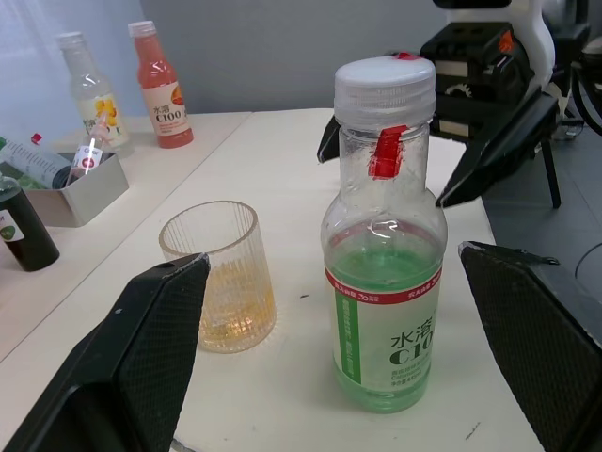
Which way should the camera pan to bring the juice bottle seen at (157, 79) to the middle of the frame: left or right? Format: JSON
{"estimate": "left"}

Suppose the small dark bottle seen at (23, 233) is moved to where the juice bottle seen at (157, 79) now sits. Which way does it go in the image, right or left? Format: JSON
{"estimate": "right"}

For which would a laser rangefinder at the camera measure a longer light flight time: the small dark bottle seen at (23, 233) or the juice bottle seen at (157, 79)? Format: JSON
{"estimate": "the juice bottle"}

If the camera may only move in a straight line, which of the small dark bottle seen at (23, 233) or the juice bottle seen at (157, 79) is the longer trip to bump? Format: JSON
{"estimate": "the juice bottle"}

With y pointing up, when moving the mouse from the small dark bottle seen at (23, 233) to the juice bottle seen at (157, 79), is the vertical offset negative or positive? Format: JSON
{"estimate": "positive"}

